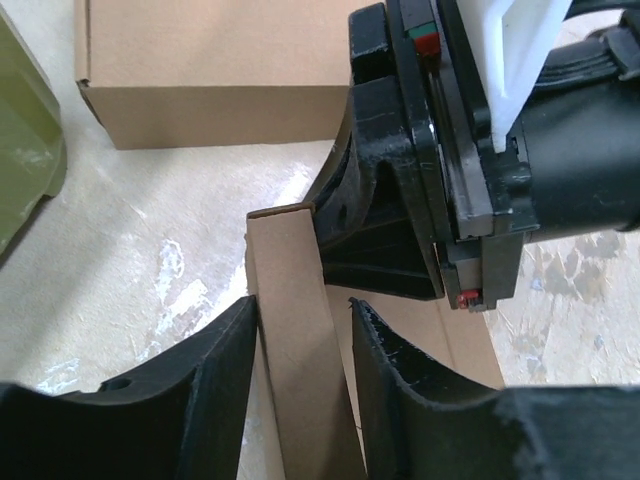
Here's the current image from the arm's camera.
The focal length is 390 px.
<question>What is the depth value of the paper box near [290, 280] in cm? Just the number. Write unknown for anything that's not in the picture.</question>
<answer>13.3</answer>
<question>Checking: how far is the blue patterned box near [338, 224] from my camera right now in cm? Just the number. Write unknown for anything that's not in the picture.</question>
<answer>unknown</answer>
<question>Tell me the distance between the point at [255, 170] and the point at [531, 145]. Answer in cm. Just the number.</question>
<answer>16.6</answer>
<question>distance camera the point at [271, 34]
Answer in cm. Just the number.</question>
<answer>20.1</answer>
